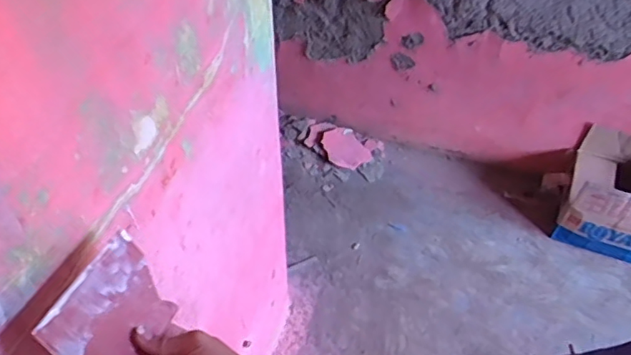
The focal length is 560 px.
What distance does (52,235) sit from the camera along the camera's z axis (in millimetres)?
496

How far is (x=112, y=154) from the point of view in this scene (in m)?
0.557

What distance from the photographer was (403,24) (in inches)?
65.99

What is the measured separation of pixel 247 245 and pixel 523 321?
0.947 m

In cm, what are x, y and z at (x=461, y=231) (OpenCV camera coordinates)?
(47.1, 17.5, 178.6)

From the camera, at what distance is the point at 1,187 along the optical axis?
16.74 inches

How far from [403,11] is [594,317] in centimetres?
106.3

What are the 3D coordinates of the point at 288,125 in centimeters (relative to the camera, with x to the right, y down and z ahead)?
(-9.7, -18.8, 202.3)

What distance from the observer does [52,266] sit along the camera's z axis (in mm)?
507

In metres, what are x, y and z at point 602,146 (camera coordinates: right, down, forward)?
(0.918, -0.100, 1.751)

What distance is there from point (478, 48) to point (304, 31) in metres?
0.549

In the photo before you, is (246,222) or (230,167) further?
(246,222)

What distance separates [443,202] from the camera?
1880 millimetres

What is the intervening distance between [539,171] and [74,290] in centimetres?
170.1

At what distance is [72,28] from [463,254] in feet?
4.813

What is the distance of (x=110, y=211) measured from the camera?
58.0cm

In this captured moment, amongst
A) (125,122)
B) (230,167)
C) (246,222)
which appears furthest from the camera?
(246,222)

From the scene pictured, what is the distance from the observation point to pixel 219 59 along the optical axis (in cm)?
73.2

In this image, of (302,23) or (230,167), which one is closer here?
(230,167)

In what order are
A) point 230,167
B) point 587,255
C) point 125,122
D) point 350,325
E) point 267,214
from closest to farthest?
1. point 125,122
2. point 230,167
3. point 267,214
4. point 350,325
5. point 587,255

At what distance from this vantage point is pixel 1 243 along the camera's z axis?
0.441m

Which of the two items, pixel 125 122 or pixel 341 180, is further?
pixel 341 180

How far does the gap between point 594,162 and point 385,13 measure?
2.742ft
